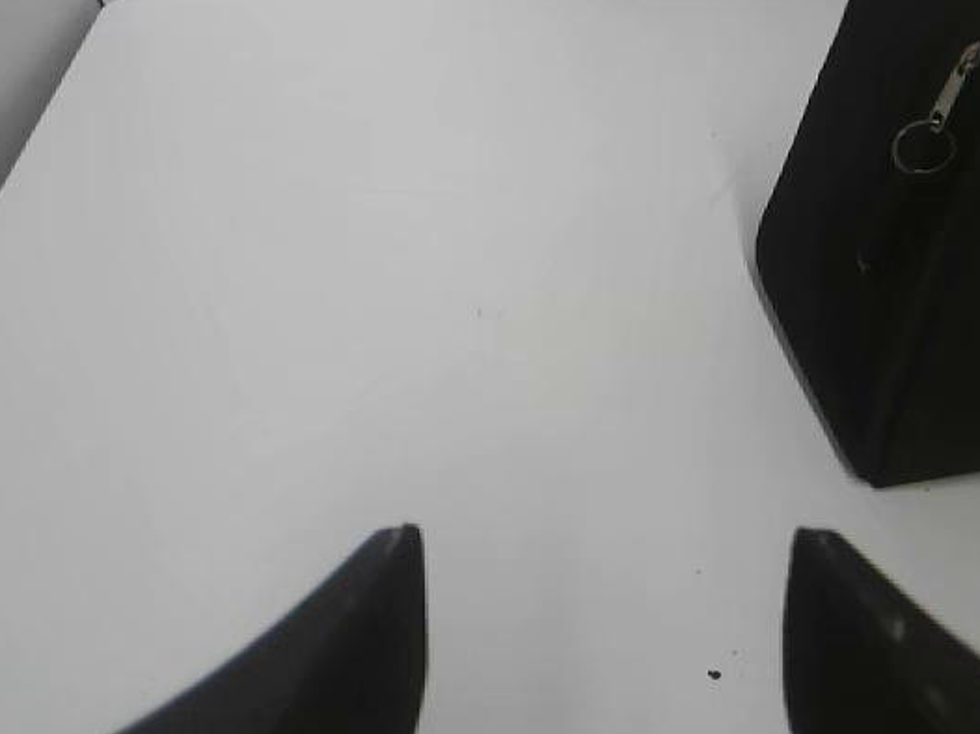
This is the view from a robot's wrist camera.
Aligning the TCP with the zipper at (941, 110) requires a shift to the right.
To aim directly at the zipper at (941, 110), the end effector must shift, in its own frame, up.
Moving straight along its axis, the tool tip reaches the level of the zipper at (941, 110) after 9.9 in.
